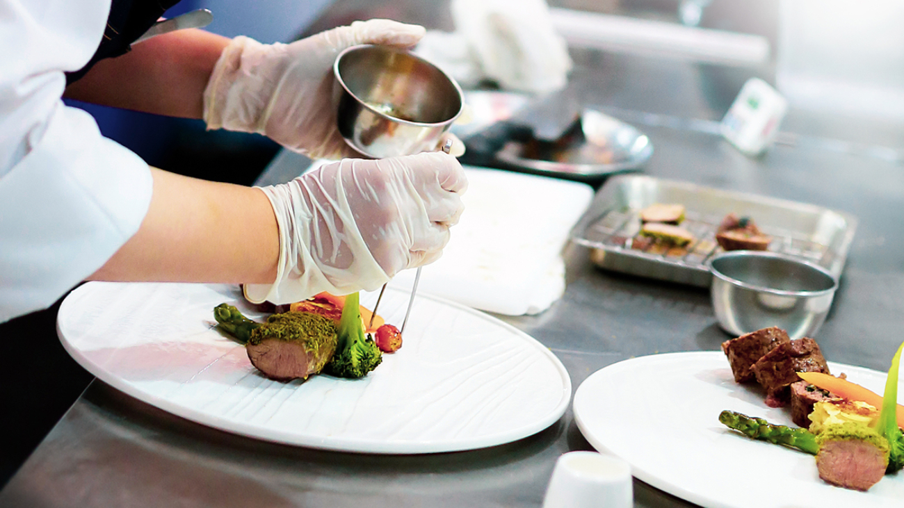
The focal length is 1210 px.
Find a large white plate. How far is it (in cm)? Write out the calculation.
Position in the image: (321, 412)
Endpoints: (60, 336), (567, 402)
Size in the image = sqrt((567 - 60)**2 + (402 - 336)**2) = 511 px
Actual size ~ 30.7 cm
Distance from the camera = focal length * actual size / size in the image = 1210 * 30.7 / 511 = 72.7 cm
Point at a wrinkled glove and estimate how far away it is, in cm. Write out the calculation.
Position in the image: (361, 224)
Endpoints: (244, 288), (464, 177)
Size in the image = sqrt((464 - 244)**2 + (288 - 177)**2) = 246 px
Actual size ~ 14.6 cm
Distance from the camera = focal length * actual size / size in the image = 1210 * 14.6 / 246 = 71.8 cm
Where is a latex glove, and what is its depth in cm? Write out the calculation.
Position in the image: (292, 86)
Endpoints: (205, 120), (424, 32)
Size in the image = sqrt((424 - 205)**2 + (120 - 32)**2) = 236 px
Actual size ~ 17.2 cm
Distance from the camera = focal length * actual size / size in the image = 1210 * 17.2 / 236 = 88.2 cm
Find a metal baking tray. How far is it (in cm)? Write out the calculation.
Position in the image: (704, 221)
Endpoints: (577, 223), (853, 231)
Size in the image = sqrt((853 - 577)**2 + (231 - 223)**2) = 276 px
Actual size ~ 24.1 cm
Distance from the camera = focal length * actual size / size in the image = 1210 * 24.1 / 276 = 105.7 cm
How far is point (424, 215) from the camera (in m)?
0.728
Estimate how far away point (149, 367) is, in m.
0.709
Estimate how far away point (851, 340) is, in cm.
90.1
